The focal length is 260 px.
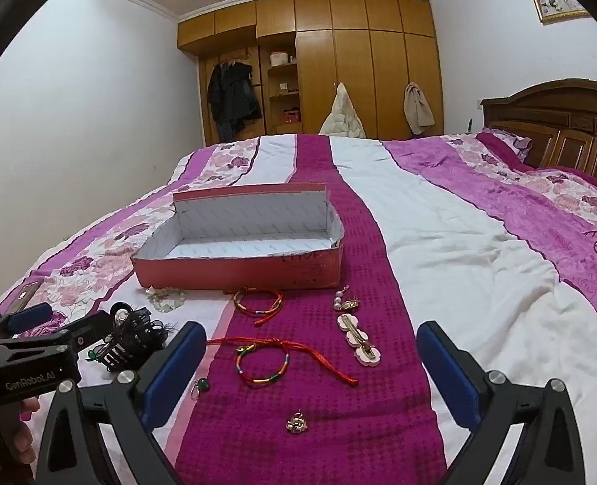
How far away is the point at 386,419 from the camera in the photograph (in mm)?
134

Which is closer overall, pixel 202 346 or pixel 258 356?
pixel 202 346

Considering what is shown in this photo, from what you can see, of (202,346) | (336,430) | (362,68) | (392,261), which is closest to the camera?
(202,346)

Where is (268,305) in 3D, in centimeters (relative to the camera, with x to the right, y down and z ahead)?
(-3.2, 6.7, 26.2)

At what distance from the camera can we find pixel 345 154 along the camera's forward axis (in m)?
1.167

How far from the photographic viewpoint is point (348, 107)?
2.287 metres

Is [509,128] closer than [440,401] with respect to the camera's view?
No

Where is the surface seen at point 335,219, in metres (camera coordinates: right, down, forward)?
(0.054, -0.033, 0.366)

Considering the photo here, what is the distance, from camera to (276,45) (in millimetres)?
2421

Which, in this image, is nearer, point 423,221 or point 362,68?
point 423,221

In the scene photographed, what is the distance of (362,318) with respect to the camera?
0.233 m

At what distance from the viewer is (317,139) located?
1279mm

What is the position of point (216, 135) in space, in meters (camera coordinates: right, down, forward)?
(-1.114, -1.442, 3.115)

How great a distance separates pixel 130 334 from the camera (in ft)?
0.599

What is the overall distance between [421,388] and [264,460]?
0.121 m

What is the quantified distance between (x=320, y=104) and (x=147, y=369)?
276.6 centimetres

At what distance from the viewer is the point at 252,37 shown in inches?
89.85

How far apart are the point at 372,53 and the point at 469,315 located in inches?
112.50

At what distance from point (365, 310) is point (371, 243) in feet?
0.489

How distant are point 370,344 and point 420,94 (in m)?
2.851

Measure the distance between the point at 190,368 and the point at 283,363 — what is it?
0.119m

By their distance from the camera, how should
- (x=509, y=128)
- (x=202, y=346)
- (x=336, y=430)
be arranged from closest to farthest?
(x=202, y=346) < (x=336, y=430) < (x=509, y=128)

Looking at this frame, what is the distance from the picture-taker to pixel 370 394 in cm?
15.5
